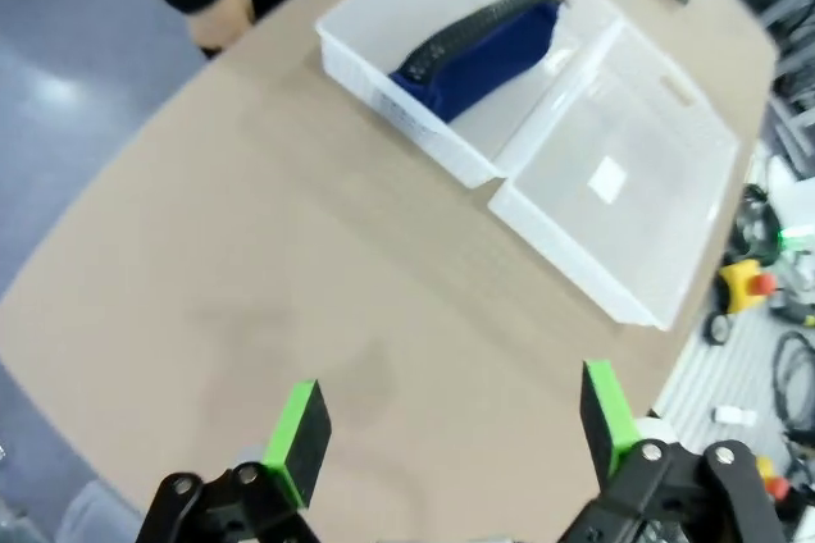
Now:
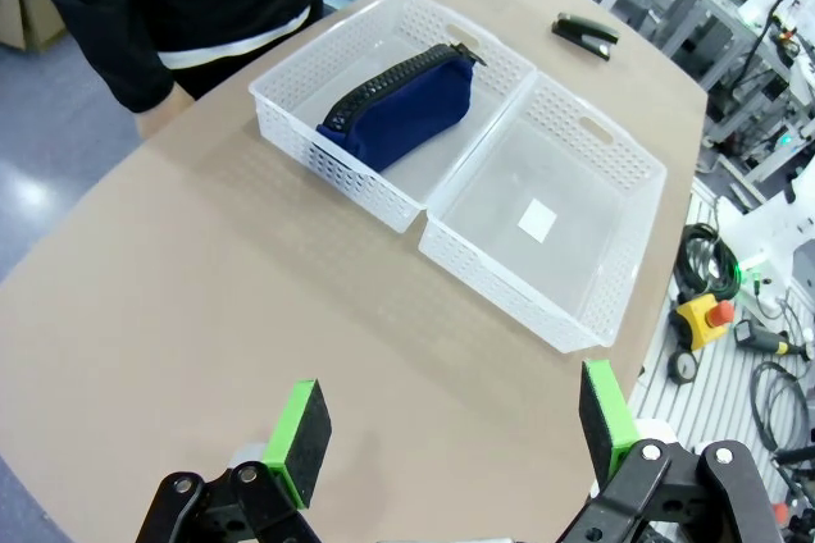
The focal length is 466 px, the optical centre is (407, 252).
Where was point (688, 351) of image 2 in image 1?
[724, 313]
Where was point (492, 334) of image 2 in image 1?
[553, 299]
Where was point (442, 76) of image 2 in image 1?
[527, 22]
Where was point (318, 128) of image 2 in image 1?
[394, 77]
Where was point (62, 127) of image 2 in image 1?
[92, 26]
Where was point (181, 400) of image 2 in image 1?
[245, 361]
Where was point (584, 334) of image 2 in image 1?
[641, 312]
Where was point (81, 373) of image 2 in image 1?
[139, 336]
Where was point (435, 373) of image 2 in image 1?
[495, 336]
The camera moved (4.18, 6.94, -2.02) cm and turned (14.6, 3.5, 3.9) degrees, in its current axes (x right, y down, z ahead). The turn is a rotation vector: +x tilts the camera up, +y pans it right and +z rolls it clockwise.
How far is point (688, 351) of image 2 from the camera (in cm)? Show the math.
Same point in image 1: (724, 313)
Lens distortion: too large to triangulate
Depth: about 65.8 cm
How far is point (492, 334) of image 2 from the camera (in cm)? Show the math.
Same point in image 1: (553, 299)
Lens distortion: small
Corrected for the turn = (553, 299) rotated by (-14.6, -3.5, -3.9) degrees = (537, 413)
Shift in y = 413 - 334 = 79 px
Pixels from centre = 413 - 252 = 161 px
Depth = (focal length * move down - pixels from centre * move ahead) / shift = (466 * 6.94 - 161 * (-2.02)) / 79 = (3234.04 - (-325.22)) / 79 = 3559.26 / 79 = 45.1 cm
